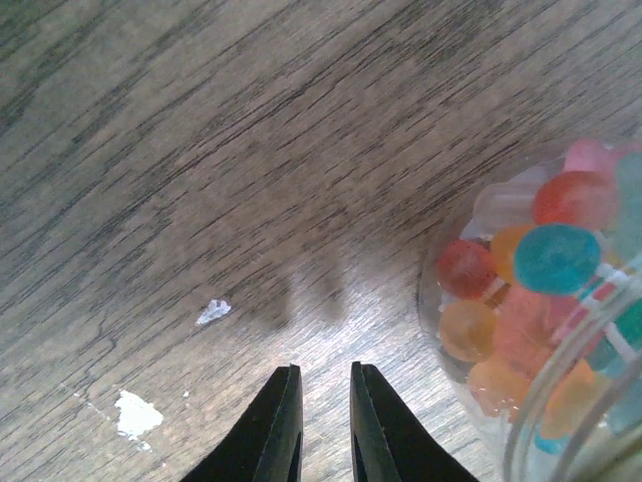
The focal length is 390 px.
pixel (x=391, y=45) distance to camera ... 3.4 in.
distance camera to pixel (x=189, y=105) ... 3.4 in.
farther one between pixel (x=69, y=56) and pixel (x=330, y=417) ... Pixel (x=330, y=417).
